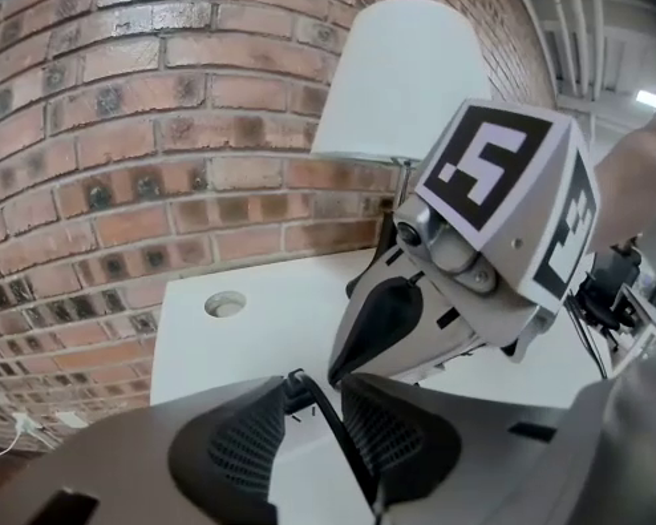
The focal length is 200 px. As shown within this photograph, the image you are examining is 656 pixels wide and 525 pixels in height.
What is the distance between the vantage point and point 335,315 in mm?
264

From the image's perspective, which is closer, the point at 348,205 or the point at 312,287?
the point at 312,287

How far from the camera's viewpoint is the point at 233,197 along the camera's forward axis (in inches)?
11.12

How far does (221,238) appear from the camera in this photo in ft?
0.980

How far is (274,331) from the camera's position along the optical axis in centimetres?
22.3

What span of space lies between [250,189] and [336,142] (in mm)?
185

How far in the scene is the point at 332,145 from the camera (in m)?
0.162

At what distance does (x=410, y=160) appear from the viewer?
0.458ft

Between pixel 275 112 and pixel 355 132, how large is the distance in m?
0.190

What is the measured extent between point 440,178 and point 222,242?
0.312 metres

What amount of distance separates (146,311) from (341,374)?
35.5 centimetres

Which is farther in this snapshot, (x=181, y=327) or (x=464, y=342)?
(x=181, y=327)

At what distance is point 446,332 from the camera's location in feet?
0.295

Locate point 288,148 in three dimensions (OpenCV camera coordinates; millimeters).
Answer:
(-59, -183, 294)

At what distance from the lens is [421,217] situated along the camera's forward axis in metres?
0.098

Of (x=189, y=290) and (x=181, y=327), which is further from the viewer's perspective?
(x=189, y=290)

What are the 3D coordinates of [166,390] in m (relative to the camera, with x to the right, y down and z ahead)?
(-0.147, 0.117, 0.130)
